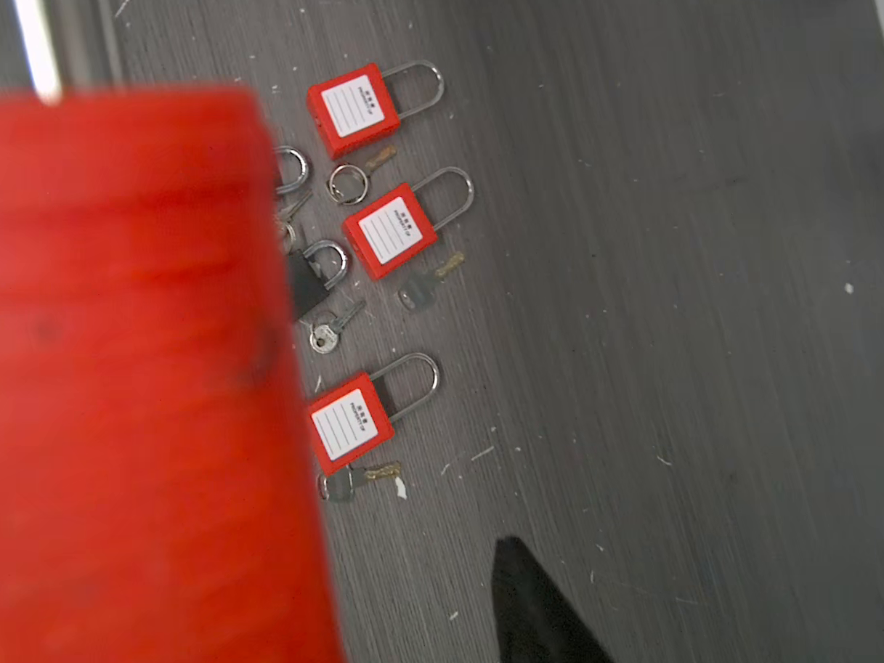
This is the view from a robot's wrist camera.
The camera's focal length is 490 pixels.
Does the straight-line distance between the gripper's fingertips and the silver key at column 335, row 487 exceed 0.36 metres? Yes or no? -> No
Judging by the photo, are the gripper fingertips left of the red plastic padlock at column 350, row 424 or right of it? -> Right
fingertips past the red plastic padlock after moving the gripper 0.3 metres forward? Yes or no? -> Yes
